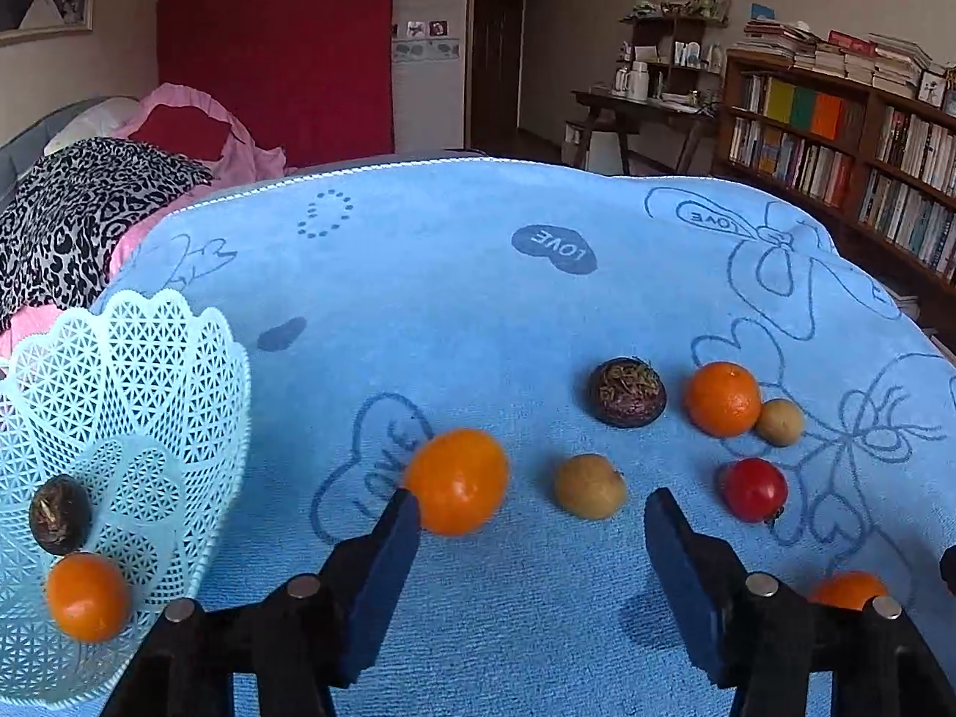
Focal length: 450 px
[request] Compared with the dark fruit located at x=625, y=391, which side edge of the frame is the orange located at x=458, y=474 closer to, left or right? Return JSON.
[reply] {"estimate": "left"}
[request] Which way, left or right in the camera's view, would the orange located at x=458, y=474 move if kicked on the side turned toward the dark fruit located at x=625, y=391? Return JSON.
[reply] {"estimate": "left"}
